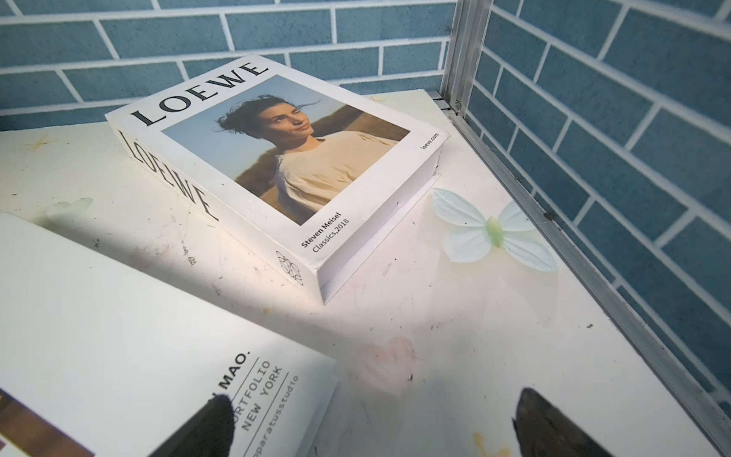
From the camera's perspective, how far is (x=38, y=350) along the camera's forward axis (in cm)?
15.0

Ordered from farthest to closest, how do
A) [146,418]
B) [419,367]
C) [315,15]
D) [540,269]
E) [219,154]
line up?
[315,15], [219,154], [540,269], [419,367], [146,418]

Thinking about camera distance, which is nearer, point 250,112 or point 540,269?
point 540,269

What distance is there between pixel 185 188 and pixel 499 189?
279 millimetres

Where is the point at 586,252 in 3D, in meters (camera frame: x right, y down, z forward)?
(0.223, 0.023, 0.286)

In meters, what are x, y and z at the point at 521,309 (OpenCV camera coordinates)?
(0.108, 0.053, 0.194)

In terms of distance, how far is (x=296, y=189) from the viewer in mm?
211

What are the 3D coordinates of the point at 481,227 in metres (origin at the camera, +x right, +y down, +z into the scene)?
(0.099, 0.000, 0.243)

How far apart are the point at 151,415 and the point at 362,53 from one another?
0.416 meters

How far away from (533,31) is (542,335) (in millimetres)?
303

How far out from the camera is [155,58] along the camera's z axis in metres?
0.353

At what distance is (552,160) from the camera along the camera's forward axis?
31.4cm

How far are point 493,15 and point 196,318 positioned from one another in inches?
17.52

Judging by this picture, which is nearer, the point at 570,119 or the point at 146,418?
the point at 146,418

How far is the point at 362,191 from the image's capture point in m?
0.210

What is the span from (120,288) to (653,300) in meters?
0.390

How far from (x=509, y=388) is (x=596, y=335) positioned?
75 millimetres

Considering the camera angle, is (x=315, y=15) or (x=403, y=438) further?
(x=315, y=15)

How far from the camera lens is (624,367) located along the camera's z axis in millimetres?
170

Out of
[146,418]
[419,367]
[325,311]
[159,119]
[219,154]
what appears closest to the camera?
[146,418]

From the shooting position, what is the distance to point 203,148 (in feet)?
0.795

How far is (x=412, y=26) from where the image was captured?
396 mm

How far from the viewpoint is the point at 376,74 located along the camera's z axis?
1.386 feet
